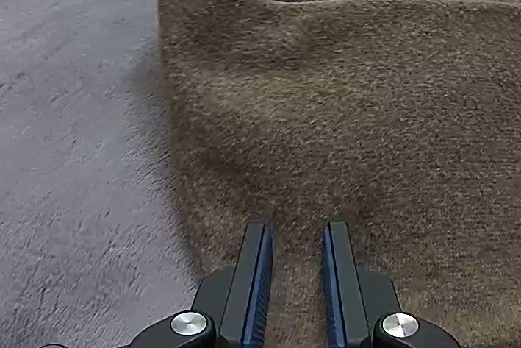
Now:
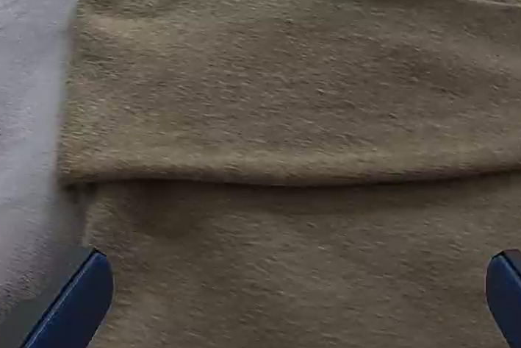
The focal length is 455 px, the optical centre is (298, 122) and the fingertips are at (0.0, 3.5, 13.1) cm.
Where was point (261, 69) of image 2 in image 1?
[501, 162]
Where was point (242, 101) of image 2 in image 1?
[494, 221]
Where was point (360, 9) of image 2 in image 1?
out of view
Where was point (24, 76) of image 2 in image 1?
[75, 164]
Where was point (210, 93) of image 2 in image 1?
[447, 216]
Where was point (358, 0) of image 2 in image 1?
out of view
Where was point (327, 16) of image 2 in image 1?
out of view
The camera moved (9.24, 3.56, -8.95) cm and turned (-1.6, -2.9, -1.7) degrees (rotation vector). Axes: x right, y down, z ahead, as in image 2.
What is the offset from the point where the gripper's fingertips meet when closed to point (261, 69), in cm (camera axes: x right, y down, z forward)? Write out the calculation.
In image 1: (501, 162)
Lens distortion: noticeable, but triangulation still works here
Corrected for the turn = (501, 162) rotated by (1.6, 2.9, 1.7) degrees = (528, 157)
Parallax in x = 528 − 261 = 267 px
Pixels from centre = 528 − 298 = 230 px
Depth = (focal length × move right − pixels from centre × move ahead) / parallax = (455 × 9.24 − 230 × (-8.95)) / 267 = (4204.2 − (-2058.5)) / 267 = 6262.7 / 267 = 23.5 cm
Right of the camera = (x − centre x) × depth / focal length = (261 − 298) × 23.5 / 455 = -1.9 cm
Down from the camera = (y − centre y) × depth / focal length = (69 − 122) × 23.5 / 455 = -2.7 cm
Offset = (right, down, depth) − fingertips = (-1.9, -2.7, 23.5) − (0.0, 3.5, 13.1) = (-1.9, -6.2, 10.4) cm
Between the fingers? no
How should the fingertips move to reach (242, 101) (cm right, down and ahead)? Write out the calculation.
In image 1: (494, 221)
Lens distortion: noticeable, but triangulation still works here
Corrected for the turn = (494, 221) rotated by (1.6, 2.9, 1.7) degrees = (518, 216)
Parallax in x = 518 − 242 = 276 px
Pixels from centre = 518 − 298 = 220 px
Depth = (focal length × move right − pixels from centre × move ahead) / parallax = (455 × 9.24 − 220 × (-8.95)) / 276 = (4204.2 − (-1969)) / 276 = 6173.2 / 276 = 22.4 cm
Right of the camera = (x − centre x) × depth / focal length = (242 − 298) × 22.4 / 455 = -2.8 cm
Down from the camera = (y − centre y) × depth / focal length = (101 − 122) × 22.4 / 455 = -1.0 cm
Offset = (right, down, depth) − fingertips = (-2.8, -1.0, 22.4) − (0.0, 3.5, 13.1) = (-2.8, -4.5, 9.3) cm
Between the fingers? no
